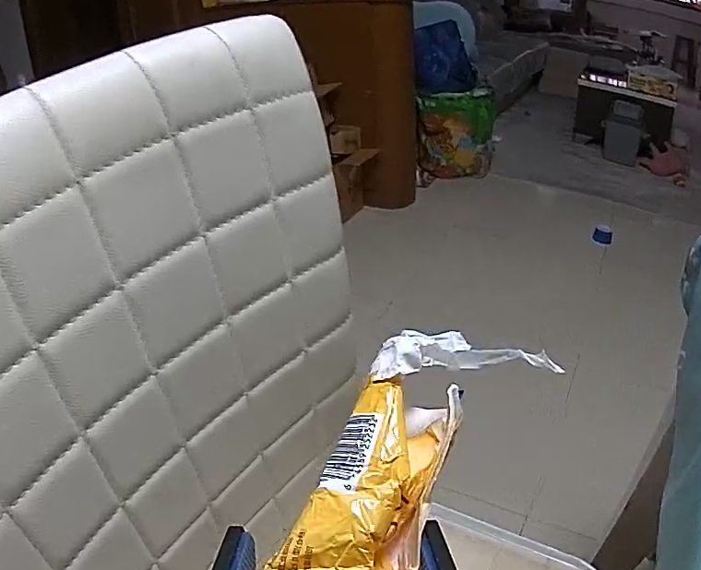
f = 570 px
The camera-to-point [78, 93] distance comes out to eleven inches.
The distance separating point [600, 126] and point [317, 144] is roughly one hundred twenty-one inches.
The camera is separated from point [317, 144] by sixteen inches.
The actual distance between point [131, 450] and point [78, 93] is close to nine inches.
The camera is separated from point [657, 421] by fifty-one inches.
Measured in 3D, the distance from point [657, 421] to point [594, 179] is sixty-five inches.
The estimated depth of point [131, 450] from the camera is thirteen inches.
